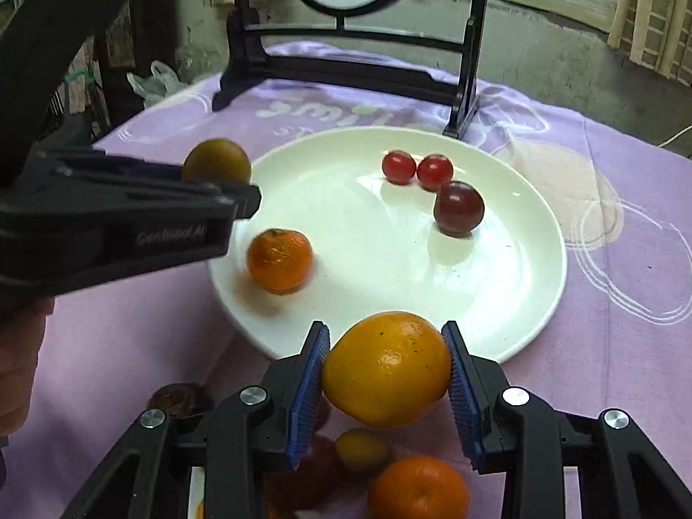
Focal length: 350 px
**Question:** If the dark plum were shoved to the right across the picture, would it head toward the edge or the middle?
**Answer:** The edge

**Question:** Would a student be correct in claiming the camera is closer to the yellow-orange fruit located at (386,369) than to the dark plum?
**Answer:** Yes

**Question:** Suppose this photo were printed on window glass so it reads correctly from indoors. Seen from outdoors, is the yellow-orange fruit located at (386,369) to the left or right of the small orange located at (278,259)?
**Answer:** Left

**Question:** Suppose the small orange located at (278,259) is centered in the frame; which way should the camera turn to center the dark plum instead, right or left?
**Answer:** Right

